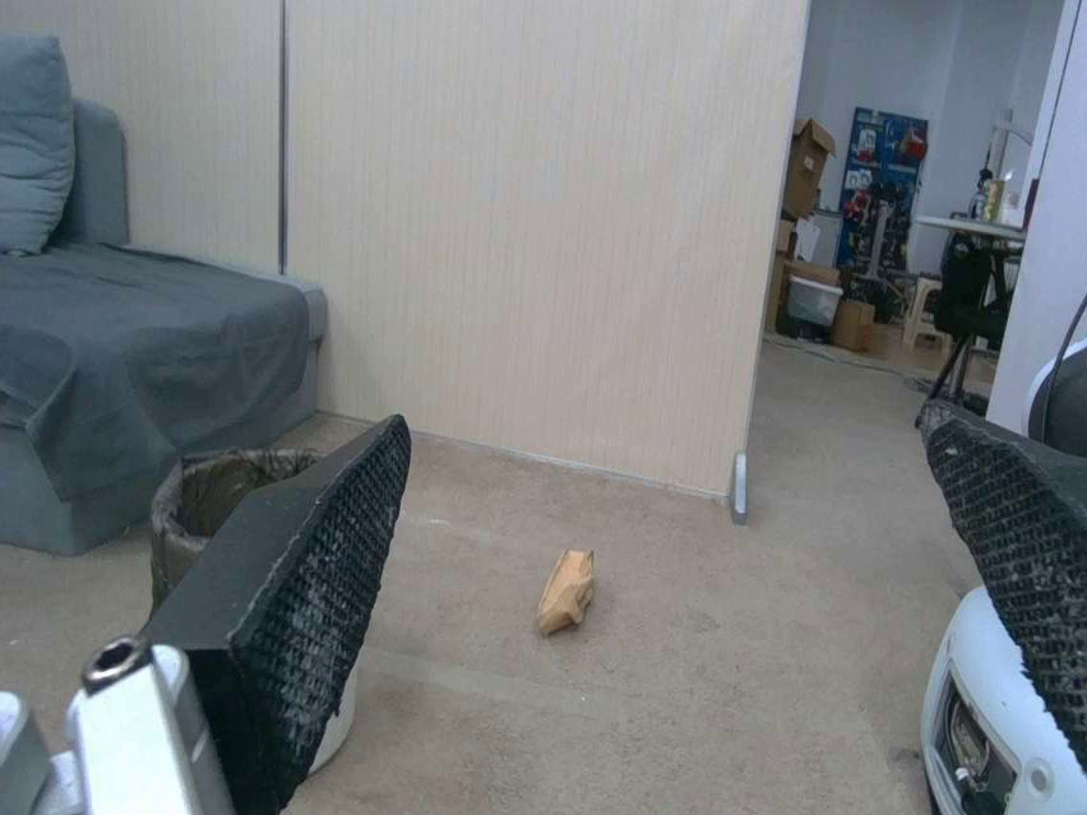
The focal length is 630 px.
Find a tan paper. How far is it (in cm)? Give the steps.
Position in the image: (567, 591)
Endpoints: (552, 634), (585, 551)
Size in the image = √((585 − 552)² + (634 − 551)²) = 89 px
Real size ≈ 16.4 cm
Distance = focal length × real size ÷ size in the image = 630 × 16.4 ÷ 89 = 116.1 cm
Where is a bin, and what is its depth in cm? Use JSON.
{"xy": [204, 504], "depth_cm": 78.3}
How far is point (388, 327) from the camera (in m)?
1.72
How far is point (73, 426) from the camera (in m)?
0.97
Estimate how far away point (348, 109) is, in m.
1.60
